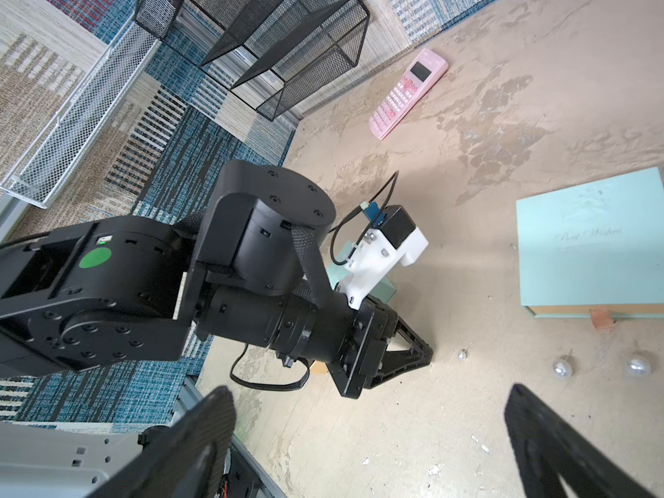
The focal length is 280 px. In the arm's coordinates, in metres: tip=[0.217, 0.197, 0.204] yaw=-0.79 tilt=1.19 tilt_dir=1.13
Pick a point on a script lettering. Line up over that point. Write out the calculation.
Script lettering: pixel (606, 233)
Going straight down, the gripper lands at: (529, 433)
Offset right in the picture: about 0.096 m
Offset up in the picture: about 0.113 m
Picture right, in the arm's axes = (cos(yaw), sin(yaw)) = (cos(-0.79), sin(-0.79)) = (0.704, -0.710)
Picture up, in the arm's axes = (-sin(yaw), cos(yaw)) = (0.710, 0.704)
Move = offset right * picture right + offset up * picture up = 0.096 * (0.704, -0.710) + 0.113 * (0.710, 0.704) = (0.148, 0.011) m
Target = tip + move = (0.217, 0.197) + (0.148, 0.011) = (0.365, 0.208) m
Distance to move = sqrt(0.148^2 + 0.011^2) = 0.148 m
Already lined up (within 0.02 m)? 0.148 >= 0.02, so no
